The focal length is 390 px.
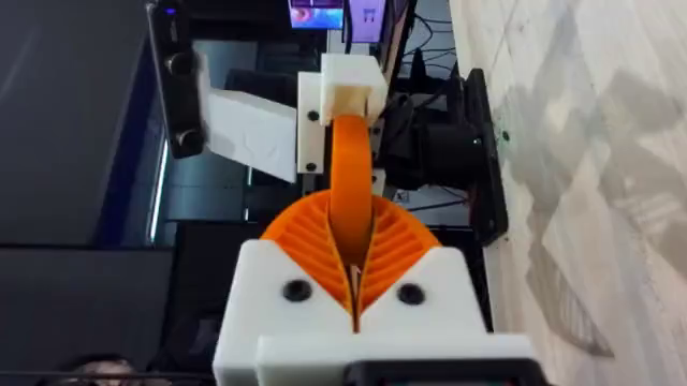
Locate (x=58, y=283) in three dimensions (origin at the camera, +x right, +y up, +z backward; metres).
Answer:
(-1.260, -0.419, -1.706)

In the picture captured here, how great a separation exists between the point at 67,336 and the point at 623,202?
2038 millimetres

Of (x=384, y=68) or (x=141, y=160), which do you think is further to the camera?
(x=141, y=160)

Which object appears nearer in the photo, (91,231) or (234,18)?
(91,231)

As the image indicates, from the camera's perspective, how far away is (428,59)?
251.6 cm

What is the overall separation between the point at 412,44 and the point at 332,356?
8.801 ft

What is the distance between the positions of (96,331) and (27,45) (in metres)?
1.604

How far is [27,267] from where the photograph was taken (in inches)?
67.23

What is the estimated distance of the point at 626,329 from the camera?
0.760 feet

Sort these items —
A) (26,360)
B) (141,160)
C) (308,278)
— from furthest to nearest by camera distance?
(141,160), (26,360), (308,278)

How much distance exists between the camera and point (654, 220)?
0.704ft

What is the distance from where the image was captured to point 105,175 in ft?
6.475

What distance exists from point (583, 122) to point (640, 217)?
82 mm

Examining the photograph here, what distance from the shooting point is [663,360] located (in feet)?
0.676

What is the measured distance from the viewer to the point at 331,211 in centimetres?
17.9

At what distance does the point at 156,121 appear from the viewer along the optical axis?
250.6 centimetres

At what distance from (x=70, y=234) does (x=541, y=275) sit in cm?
209.2

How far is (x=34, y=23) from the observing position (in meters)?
2.183

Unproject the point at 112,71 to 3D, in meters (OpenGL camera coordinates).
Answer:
(-1.335, 0.661, -2.221)

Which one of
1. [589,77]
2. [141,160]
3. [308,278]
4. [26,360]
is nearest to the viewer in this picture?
[308,278]

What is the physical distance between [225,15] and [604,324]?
315.2 centimetres

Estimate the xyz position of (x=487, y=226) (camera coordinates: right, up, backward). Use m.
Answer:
(0.144, -0.040, -0.403)

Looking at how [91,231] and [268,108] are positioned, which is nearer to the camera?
[268,108]
